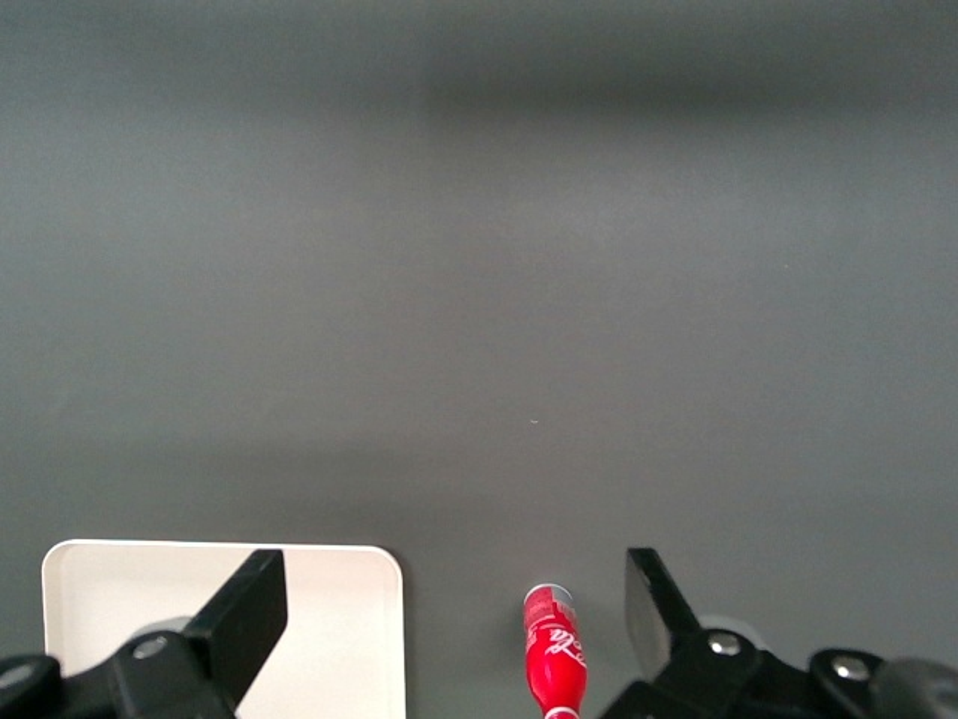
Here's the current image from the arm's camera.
Does the bottle appear on the right-hand side relative to the gripper? Yes or no?
yes

Up or down in my own frame, to aim at the bottle?
down

Along the tool's pointing axis, how far past the tip is the bottle? Answer in meters. Round it.
0.31

